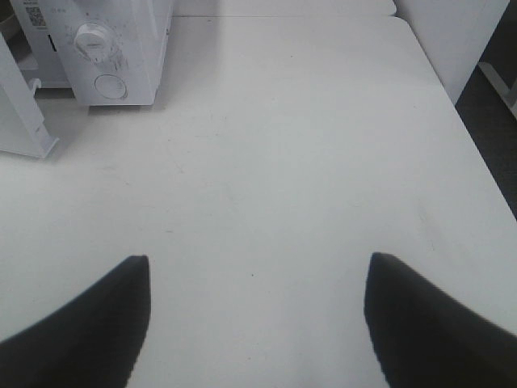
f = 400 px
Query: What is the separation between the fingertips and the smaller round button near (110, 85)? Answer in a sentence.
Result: The straight-line distance between the gripper tips and the smaller round button near (110, 85) is 42.5 cm.
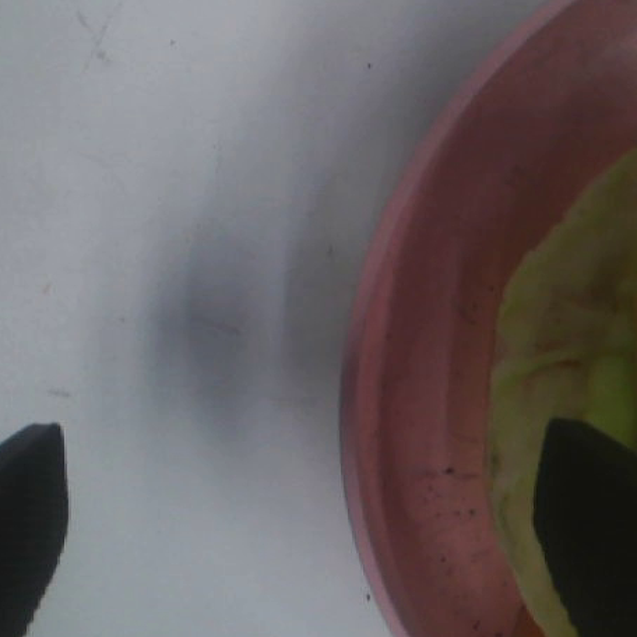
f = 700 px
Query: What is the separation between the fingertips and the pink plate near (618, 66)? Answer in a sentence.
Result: The straight-line distance between the gripper tips and the pink plate near (618, 66) is 11.7 cm.
